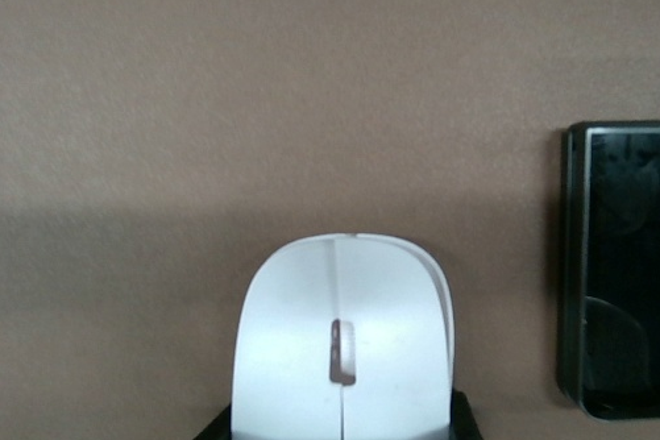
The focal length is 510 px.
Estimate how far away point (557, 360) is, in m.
0.15
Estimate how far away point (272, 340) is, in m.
0.13
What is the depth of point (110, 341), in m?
0.14
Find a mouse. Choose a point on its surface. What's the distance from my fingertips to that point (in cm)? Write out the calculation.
Where the fingertips would meet: pixel (348, 435), depth ≈ 16.4 cm
Mouse: pixel (343, 358), depth ≈ 13.2 cm
Forward = object depth − fingertip depth = 13.2 − 16.4 = -3.2 cm
Right of the fingertips ≈ 0.1 cm
Down from the fingertips ≈ -3.2 cm
Distance = √(forward² + right² + down²) = √((-3.2)² + 0.1² + (-3.2)²) = 4.5 cm
